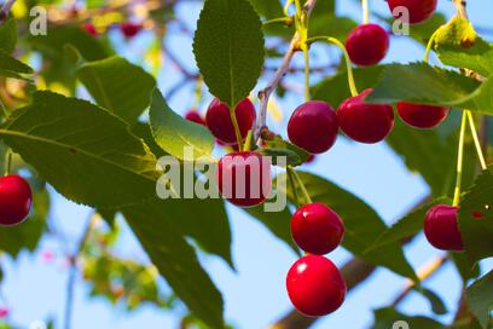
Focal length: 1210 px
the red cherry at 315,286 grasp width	18 millimetres
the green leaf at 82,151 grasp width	33 millimetres
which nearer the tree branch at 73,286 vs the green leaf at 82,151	The green leaf
